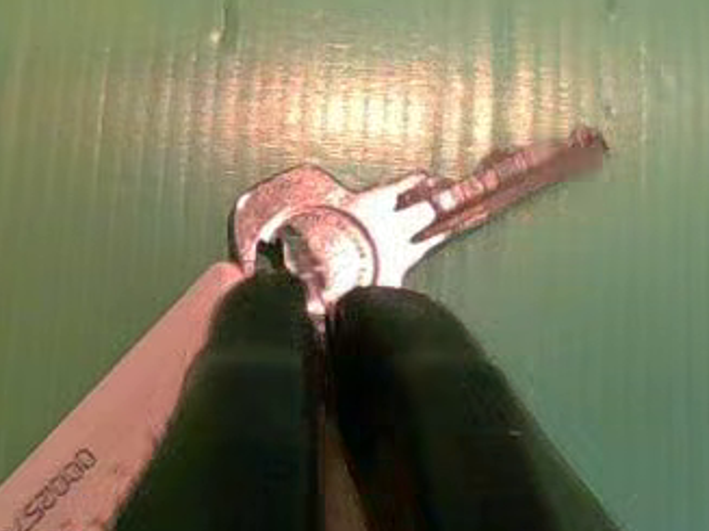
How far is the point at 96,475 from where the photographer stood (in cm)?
11.1

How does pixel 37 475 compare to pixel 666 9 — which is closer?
pixel 37 475

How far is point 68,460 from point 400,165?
0.06 meters

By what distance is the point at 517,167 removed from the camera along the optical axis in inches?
4.88

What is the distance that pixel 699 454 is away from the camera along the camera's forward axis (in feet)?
0.40

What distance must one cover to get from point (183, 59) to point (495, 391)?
6.7 centimetres

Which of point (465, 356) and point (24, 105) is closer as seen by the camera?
point (465, 356)

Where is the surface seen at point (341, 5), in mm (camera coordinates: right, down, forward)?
(-2, -37, 126)

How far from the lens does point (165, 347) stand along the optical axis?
11.5 cm

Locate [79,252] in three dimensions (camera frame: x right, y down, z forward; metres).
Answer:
(-0.037, -0.002, 0.116)

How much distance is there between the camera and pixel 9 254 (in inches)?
4.54

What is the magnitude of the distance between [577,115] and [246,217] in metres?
0.05

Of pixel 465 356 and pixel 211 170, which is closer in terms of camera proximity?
pixel 465 356

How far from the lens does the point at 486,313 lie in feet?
0.39

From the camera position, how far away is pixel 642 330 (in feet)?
0.40

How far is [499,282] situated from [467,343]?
24 mm

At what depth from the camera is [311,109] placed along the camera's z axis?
0.403 ft

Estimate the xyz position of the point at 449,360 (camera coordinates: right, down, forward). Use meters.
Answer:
(0.009, 0.009, 0.089)

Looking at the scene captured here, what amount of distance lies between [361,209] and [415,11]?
3.1 centimetres

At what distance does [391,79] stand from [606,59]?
31 mm

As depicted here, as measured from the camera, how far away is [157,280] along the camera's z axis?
116 millimetres
